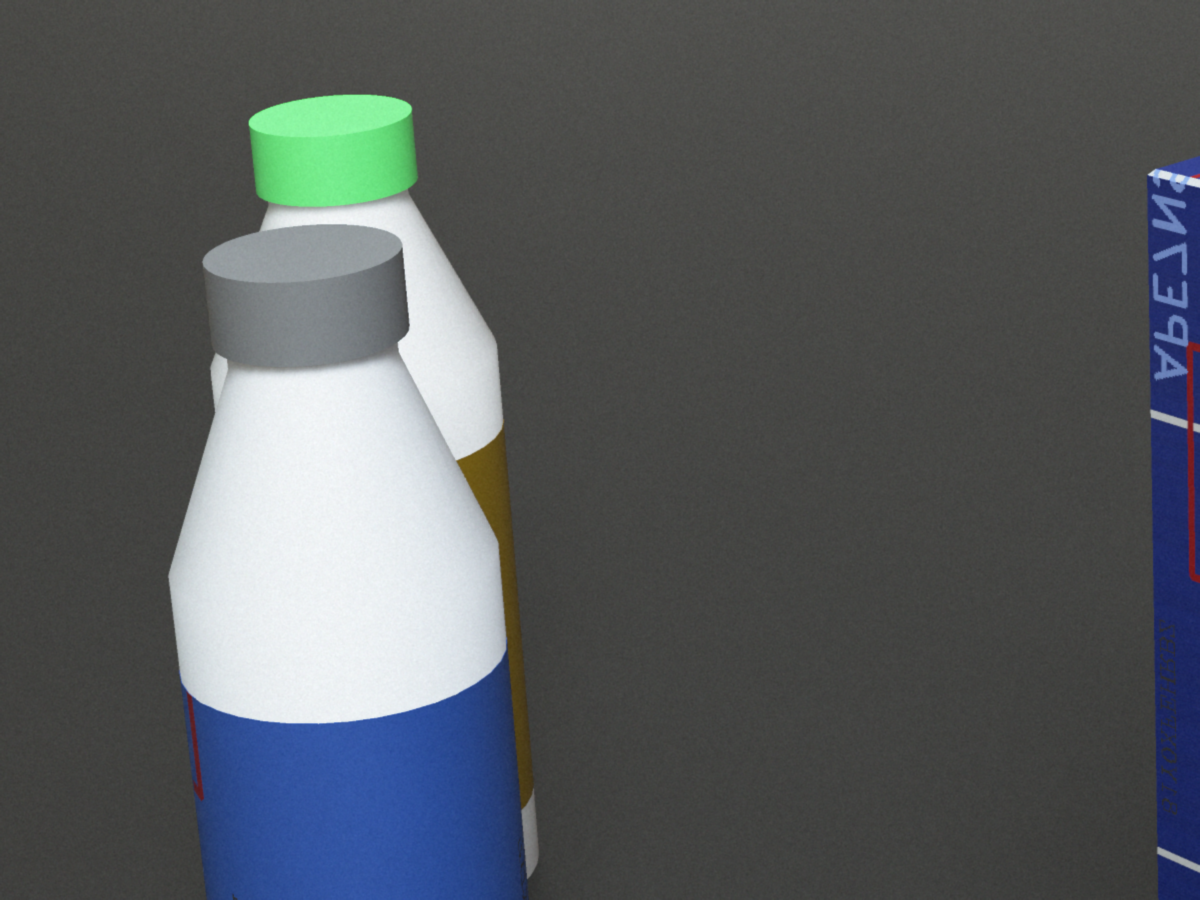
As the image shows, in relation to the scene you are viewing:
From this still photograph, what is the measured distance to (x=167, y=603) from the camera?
828 millimetres

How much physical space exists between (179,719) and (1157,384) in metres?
0.357

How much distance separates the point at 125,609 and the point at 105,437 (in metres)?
0.127

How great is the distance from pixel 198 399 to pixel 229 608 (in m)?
0.458

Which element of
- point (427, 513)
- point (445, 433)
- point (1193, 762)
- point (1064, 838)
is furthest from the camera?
point (1064, 838)

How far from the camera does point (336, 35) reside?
1386 mm

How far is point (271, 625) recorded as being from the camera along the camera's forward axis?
20.27 inches

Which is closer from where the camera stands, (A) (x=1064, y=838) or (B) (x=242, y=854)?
(B) (x=242, y=854)

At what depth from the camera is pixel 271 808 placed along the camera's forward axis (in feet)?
1.726

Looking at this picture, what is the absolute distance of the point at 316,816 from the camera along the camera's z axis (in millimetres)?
524

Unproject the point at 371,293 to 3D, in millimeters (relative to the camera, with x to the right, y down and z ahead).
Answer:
(-34, -23, 512)

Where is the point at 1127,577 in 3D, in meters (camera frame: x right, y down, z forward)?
(0.122, 0.029, 0.803)

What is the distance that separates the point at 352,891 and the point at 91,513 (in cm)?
37.7

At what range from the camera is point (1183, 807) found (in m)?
0.473

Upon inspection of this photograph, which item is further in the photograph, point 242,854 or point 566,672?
point 566,672

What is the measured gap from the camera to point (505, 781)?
54.1 cm

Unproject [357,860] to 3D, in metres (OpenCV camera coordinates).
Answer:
(-0.037, 0.062, 0.527)

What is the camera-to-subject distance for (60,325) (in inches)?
41.13

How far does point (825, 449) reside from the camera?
35.33 inches

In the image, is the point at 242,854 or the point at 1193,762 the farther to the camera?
the point at 242,854

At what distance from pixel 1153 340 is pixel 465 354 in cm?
21.0

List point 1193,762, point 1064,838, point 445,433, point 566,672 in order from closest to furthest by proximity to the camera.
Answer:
1. point 1193,762
2. point 445,433
3. point 1064,838
4. point 566,672

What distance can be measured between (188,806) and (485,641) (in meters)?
0.208
